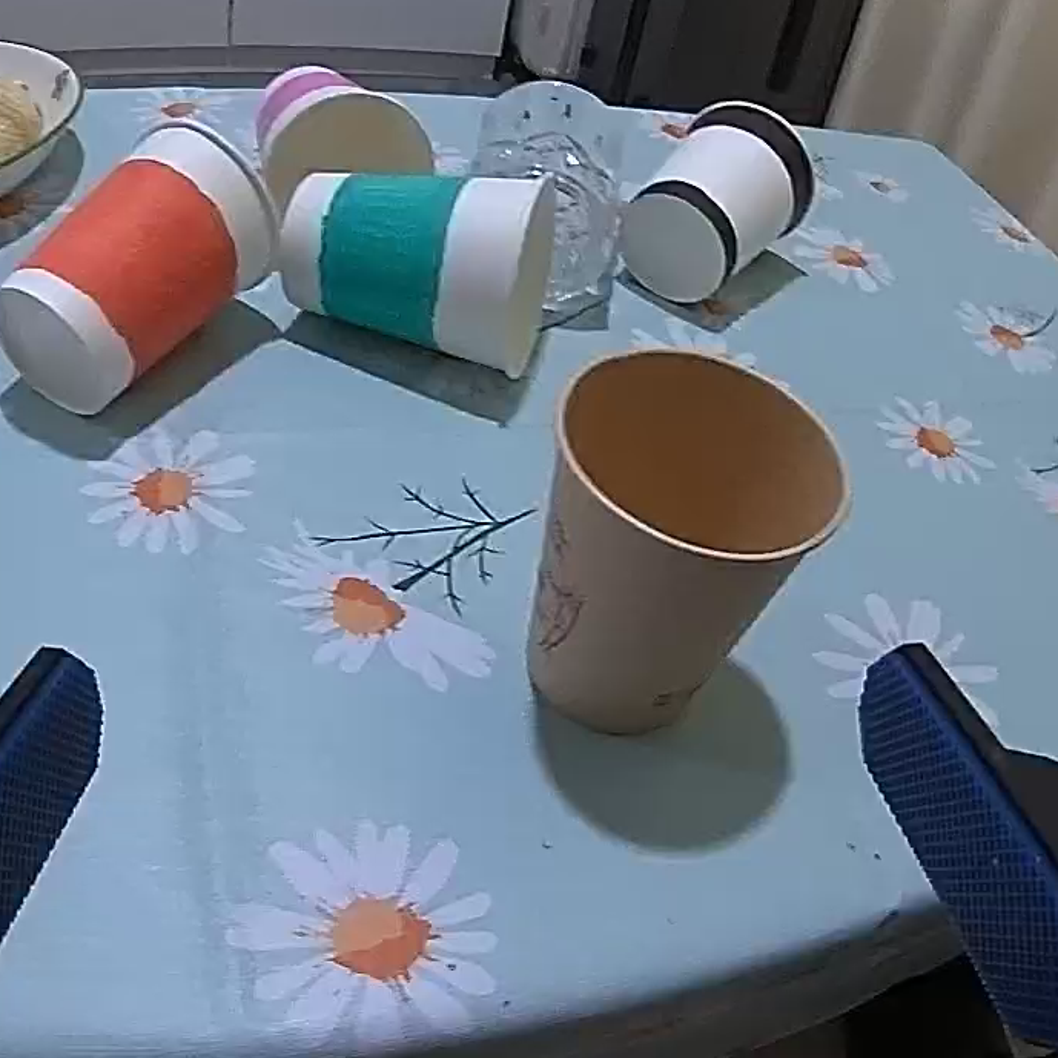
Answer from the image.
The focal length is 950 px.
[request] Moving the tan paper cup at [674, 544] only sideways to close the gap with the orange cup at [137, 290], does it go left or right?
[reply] left
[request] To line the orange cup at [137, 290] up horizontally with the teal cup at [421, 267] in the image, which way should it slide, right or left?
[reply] right
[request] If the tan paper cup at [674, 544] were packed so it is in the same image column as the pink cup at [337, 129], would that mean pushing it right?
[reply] no
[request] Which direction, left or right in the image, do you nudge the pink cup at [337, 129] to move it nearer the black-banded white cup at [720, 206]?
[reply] right
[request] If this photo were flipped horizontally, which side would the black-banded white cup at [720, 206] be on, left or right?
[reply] left
